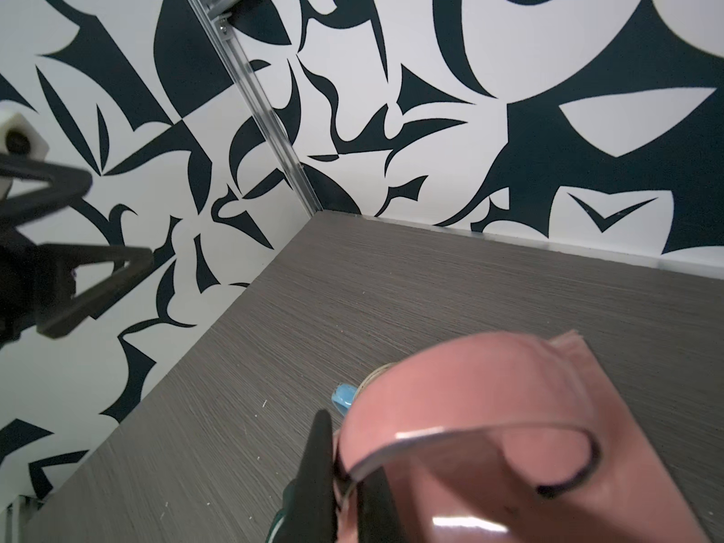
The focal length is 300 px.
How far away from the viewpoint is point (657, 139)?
31.1 centimetres

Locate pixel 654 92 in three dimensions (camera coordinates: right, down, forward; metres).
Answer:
(0.278, -0.159, 0.290)

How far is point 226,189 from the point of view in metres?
0.643

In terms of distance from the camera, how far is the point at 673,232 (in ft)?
1.154

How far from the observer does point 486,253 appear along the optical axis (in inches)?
18.14

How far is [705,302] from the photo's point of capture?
311 mm

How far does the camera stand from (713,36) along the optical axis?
250 millimetres

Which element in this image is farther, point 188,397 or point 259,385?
point 188,397

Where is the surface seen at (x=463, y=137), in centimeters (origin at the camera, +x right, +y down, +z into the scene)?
(14.5, -17.9, 43.7)

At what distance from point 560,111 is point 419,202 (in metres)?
0.261

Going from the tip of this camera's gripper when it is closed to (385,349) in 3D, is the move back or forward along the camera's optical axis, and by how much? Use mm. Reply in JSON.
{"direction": "forward", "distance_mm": 322}

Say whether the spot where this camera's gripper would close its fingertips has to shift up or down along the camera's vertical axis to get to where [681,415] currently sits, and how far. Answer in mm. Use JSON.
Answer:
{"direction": "down", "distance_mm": 65}

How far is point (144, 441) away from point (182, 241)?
33.1cm

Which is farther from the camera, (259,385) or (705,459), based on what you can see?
(259,385)

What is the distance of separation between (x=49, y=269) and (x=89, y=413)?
0.485 metres

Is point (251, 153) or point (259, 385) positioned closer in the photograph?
point (259, 385)

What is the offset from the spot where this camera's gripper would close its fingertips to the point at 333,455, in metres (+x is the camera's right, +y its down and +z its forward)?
(-0.005, -0.012, -0.024)

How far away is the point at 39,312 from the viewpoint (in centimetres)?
20.5

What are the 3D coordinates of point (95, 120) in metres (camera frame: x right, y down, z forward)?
(-0.414, -0.221, 0.475)

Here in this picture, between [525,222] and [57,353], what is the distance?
30.49 inches

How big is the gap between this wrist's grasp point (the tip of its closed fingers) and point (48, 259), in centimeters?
26.5

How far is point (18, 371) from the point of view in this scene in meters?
0.466

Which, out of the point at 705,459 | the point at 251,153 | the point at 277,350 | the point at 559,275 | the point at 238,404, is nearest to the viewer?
the point at 705,459

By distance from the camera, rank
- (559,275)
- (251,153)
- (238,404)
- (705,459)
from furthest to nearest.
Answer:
(251,153) > (238,404) > (559,275) > (705,459)

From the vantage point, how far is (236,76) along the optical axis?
23.82 inches

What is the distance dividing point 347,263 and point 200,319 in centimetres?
35.2

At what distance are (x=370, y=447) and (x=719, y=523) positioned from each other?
32.5 cm
